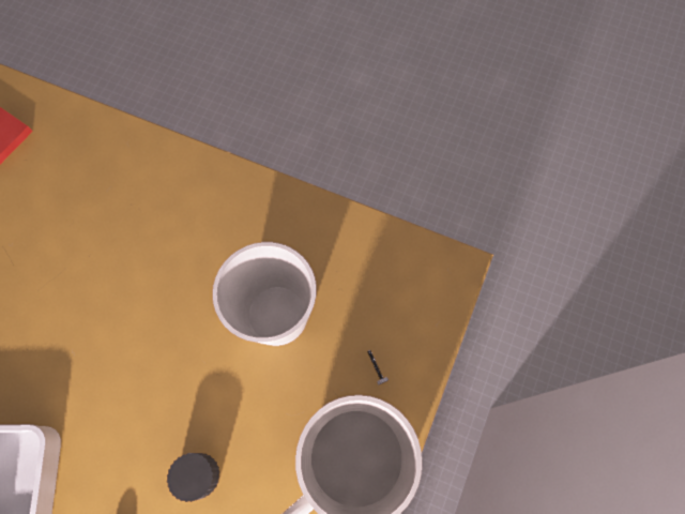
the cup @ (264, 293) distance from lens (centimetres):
50
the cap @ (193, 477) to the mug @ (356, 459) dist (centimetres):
13
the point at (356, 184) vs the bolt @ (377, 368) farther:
point at (356, 184)
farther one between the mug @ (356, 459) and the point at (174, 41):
point at (174, 41)
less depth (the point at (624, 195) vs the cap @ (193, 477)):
cap @ (193, 477)
